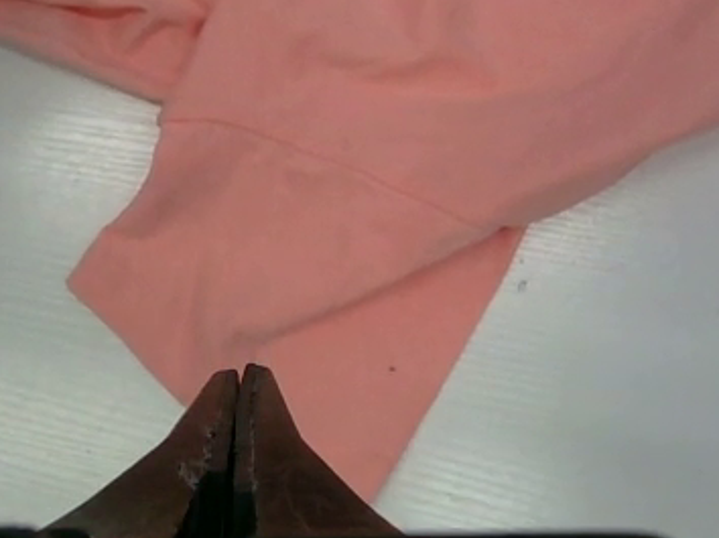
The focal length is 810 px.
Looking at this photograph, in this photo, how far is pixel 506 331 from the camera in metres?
0.370

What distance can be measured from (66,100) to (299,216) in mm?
122

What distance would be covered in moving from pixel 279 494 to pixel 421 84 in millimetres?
295

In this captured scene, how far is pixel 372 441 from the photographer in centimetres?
36.6

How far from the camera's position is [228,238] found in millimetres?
356

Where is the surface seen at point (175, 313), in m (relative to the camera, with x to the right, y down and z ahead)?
(-0.084, 0.020, 0.359)

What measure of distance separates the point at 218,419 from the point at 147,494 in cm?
2.8

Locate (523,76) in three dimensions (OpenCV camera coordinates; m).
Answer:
(0.071, -0.085, 0.364)

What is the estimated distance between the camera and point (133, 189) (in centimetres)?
36.2

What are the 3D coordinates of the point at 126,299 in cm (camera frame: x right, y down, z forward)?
(-10.7, 1.4, 36.0)

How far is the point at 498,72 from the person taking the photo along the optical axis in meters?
0.363

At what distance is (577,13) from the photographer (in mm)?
365

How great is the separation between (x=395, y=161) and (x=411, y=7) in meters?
0.068

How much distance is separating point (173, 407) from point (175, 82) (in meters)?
0.148

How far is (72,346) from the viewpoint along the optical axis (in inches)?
14.26

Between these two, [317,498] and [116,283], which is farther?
[116,283]

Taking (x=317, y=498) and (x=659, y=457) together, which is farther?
(x=659, y=457)

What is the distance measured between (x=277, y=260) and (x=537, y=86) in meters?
0.138

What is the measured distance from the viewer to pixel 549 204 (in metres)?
0.366

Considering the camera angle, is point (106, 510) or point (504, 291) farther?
point (504, 291)

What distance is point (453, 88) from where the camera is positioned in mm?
362
